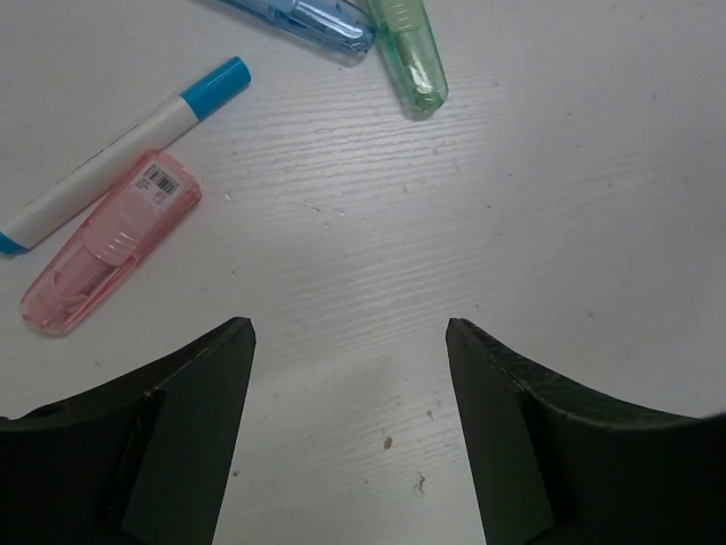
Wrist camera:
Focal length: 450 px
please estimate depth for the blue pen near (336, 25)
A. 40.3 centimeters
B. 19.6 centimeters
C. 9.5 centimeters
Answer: B.
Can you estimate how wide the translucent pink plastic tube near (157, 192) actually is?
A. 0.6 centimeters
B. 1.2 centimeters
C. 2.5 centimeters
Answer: C.
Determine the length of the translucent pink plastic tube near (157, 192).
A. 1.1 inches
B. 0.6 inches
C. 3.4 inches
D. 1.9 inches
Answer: C.
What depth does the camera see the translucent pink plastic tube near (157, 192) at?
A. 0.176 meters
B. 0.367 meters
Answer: A.
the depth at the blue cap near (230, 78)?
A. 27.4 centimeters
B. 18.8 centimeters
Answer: B.
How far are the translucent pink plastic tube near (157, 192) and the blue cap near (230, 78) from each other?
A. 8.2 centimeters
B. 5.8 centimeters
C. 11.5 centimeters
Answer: B.
